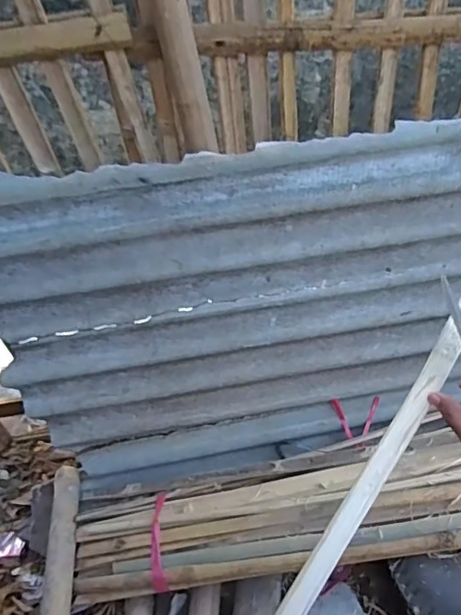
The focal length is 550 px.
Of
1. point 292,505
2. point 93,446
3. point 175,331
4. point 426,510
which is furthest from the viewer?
point 93,446

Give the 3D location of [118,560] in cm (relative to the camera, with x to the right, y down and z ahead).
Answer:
(-19.5, 44.9, 94.4)

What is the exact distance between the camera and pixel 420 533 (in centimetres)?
78.1

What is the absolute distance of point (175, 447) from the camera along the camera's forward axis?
1069 millimetres

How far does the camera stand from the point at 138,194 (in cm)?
87.1

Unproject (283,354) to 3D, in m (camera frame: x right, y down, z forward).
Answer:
(0.102, 0.093, 1.001)

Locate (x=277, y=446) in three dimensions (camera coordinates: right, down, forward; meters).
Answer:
(0.096, 0.285, 1.071)

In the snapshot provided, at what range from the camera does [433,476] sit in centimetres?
83.5

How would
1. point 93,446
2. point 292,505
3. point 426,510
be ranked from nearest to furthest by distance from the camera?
1. point 426,510
2. point 292,505
3. point 93,446

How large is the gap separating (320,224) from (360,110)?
249mm

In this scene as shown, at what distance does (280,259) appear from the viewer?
0.910 m

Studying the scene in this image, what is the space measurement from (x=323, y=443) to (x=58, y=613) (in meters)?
0.549

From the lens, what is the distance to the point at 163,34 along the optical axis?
910 mm

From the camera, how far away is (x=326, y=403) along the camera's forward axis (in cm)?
104.4

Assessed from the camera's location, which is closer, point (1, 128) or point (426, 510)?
point (426, 510)

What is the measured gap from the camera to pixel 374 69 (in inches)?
38.20

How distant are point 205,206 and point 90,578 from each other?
0.659 meters

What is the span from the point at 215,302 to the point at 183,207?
161 mm

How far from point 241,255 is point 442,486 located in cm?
49.4

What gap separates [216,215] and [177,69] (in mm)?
230

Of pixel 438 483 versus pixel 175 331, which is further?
pixel 175 331

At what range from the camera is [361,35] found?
935 millimetres
